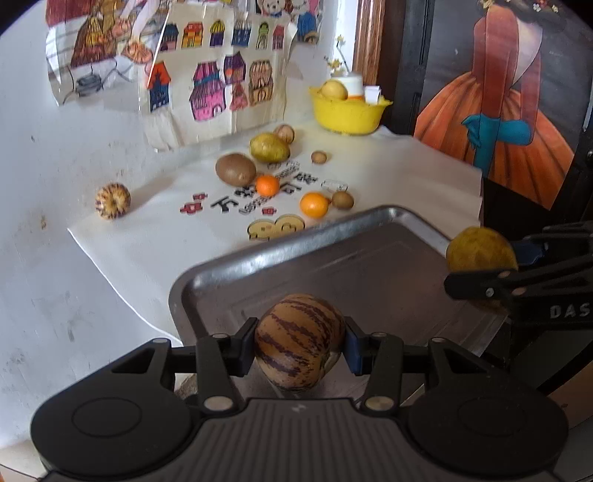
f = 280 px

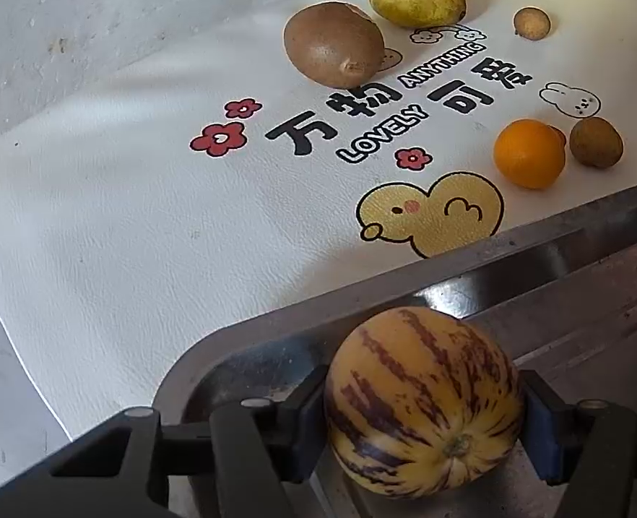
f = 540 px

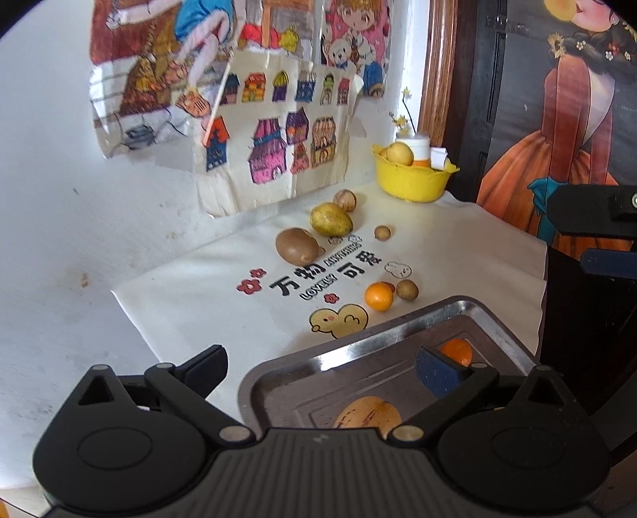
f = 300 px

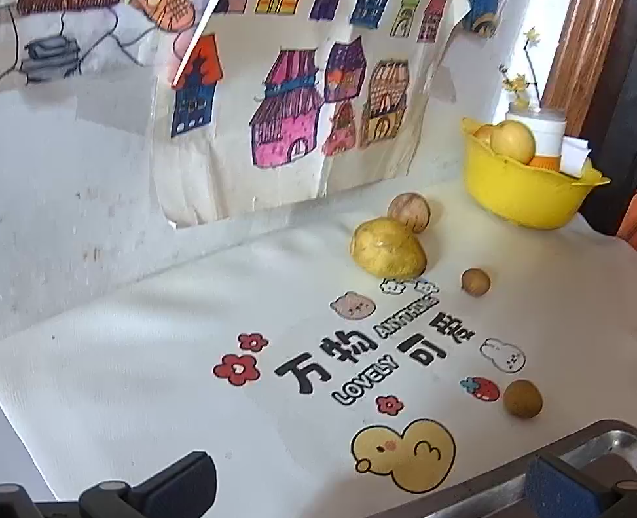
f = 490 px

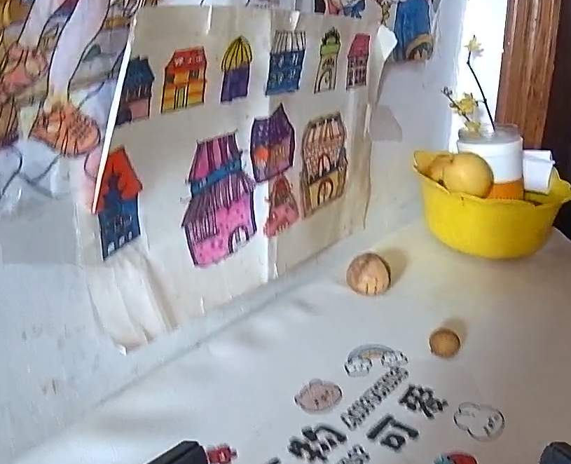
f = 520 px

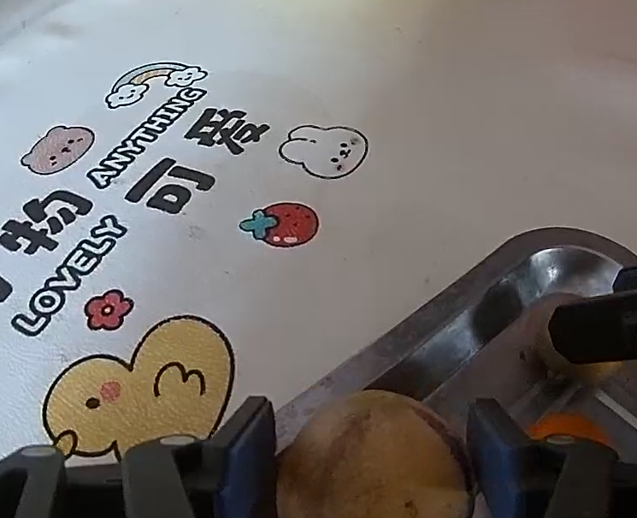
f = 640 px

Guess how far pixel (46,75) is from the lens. 34.4 cm
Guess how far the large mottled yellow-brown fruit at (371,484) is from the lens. 11.3 cm
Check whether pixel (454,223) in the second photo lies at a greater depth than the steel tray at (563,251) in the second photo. yes
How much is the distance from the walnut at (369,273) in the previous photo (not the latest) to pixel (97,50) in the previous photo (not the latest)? 35.1 cm
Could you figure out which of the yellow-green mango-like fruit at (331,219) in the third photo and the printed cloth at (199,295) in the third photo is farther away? the yellow-green mango-like fruit
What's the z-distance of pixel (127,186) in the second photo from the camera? 26.8 cm
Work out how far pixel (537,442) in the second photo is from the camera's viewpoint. 10.6 cm
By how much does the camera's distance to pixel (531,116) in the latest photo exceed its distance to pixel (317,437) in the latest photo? 19.6 cm
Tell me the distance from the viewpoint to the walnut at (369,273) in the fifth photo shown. 54.2 cm
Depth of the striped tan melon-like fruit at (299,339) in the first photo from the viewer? 11.6 cm
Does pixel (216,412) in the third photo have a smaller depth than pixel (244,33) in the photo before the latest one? yes
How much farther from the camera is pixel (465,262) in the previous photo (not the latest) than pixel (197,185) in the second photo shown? 35.2 cm
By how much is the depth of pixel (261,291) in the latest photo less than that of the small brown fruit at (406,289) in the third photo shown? 13.1 cm
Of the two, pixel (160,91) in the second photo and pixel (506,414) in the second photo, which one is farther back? pixel (160,91) in the second photo
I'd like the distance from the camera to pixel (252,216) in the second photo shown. 24.9 cm
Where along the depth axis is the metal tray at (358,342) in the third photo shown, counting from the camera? 28.0 cm
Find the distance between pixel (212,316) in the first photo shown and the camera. 21.3 cm
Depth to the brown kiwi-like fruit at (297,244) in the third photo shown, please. 39.5 cm
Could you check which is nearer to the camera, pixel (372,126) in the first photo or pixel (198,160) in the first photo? pixel (198,160) in the first photo
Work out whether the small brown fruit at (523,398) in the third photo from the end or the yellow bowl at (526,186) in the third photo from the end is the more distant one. the yellow bowl
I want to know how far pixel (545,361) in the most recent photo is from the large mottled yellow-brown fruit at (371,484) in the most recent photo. 11.1 cm
